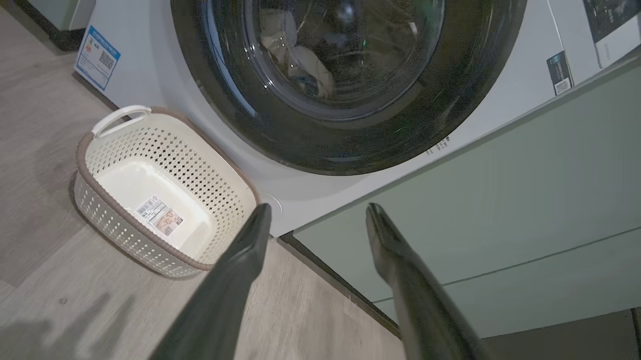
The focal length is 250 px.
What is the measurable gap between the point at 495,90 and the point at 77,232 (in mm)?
720

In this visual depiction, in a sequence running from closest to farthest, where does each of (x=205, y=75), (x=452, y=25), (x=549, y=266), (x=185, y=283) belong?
1. (x=452, y=25)
2. (x=205, y=75)
3. (x=185, y=283)
4. (x=549, y=266)

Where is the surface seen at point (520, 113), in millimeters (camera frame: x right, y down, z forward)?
(323, -101, 385)

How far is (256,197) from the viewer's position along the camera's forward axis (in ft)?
1.783

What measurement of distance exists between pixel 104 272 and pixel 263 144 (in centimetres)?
34.7

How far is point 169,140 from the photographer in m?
0.517

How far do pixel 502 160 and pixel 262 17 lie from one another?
52.0 centimetres

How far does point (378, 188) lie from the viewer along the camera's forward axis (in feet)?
1.739

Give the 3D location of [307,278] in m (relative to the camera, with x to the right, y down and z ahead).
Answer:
(-0.038, 0.325, 0.771)

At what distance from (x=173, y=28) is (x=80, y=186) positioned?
0.286 metres

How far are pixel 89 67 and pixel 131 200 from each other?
28.5 cm

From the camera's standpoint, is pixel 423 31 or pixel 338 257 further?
pixel 338 257

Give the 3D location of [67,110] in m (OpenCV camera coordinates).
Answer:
(-0.511, -0.134, 0.473)

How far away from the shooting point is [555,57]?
330 mm

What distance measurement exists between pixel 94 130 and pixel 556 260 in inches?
38.76

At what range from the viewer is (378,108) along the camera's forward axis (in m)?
0.420

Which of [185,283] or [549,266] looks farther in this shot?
[549,266]

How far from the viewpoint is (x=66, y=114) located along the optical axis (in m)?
0.467

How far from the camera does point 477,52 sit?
0.330m

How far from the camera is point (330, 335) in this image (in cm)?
73.8

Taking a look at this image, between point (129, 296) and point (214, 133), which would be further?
point (214, 133)

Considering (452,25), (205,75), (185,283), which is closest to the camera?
(452,25)

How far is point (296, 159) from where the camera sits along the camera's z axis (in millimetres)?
466
